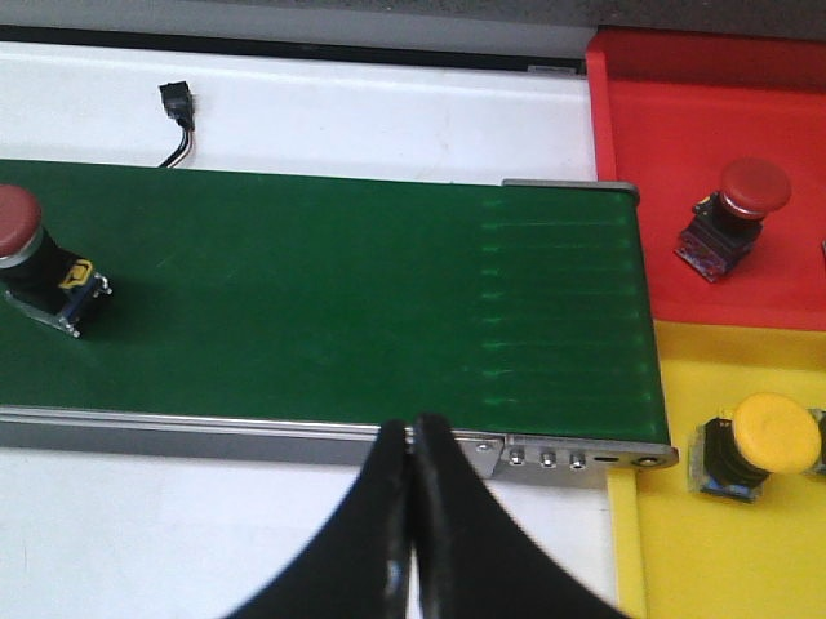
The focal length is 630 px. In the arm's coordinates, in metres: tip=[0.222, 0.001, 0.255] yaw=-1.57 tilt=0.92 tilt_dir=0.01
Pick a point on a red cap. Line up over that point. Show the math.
Red cap: at (755, 186)
Spot straight below the gripper: (432, 616)
Offset right in the image ≈ 0.185 m
Offset up in the image ≈ 0.204 m
Image right, in the arm's axes = (cos(yaw), sin(yaw)) = (cos(-1.57), sin(-1.57)) = (0.001, -1.000)
Image up, in the arm's axes = (-sin(yaw), cos(yaw)) = (1.000, 0.001)
Move = offset right · image right + offset up · image up = 0.185 · (0.001, -1.000) + 0.204 · (1.000, 0.001) = (0.204, -0.185) m
Goal = tip + move = (0.222, 0.001) + (0.204, -0.185) = (0.426, -0.184) m
Distance to move = √(0.204² + (-0.185)²) = 0.275 m
Lined up to begin with (within 0.02 m)? 0.275 ≥ 0.02, so no
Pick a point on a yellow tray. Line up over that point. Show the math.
Yellow tray: at (698, 555)
Spot straight below the gripper: (432, 616)
Offset right in the image ≈ 0.139 m
Offset up in the image ≈ 0.027 m
Image right, in the arm's axes = (cos(yaw), sin(yaw)) = (cos(-1.57), sin(-1.57)) = (0.001, -1.000)
Image up, in the arm's axes = (-sin(yaw), cos(yaw)) = (1.000, 0.001)
Move = offset right · image right + offset up · image up = 0.139 · (0.001, -1.000) + 0.027 · (1.000, 0.001) = (0.027, -0.139) m
Goal = tip + move = (0.222, 0.001) + (0.027, -0.139) = (0.249, -0.138) m
Distance to move = √(0.027² + (-0.139)²) = 0.142 m
Lined up to begin with (within 0.02 m)? 0.142 ≥ 0.02, so no
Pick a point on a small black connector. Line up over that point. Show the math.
Small black connector: at (176, 96)
Spot straight below the gripper: (432, 616)
Offset right in the image ≈ -0.181 m
Offset up in the image ≈ 0.348 m
Image right, in the arm's axes = (cos(yaw), sin(yaw)) = (cos(-1.57), sin(-1.57)) = (0.001, -1.000)
Image up, in the arm's axes = (-sin(yaw), cos(yaw)) = (1.000, 0.001)
Move = offset right · image right + offset up · image up = -0.181 · (0.001, -1.000) + 0.348 · (1.000, 0.001) = (0.348, 0.181) m
Goal = tip + move = (0.222, 0.001) + (0.348, 0.181) = (0.570, 0.182) m
Distance to move = √(0.348² + 0.181²) = 0.392 m
Lined up to begin with (within 0.02 m)? 0.392 ≥ 0.02, so no
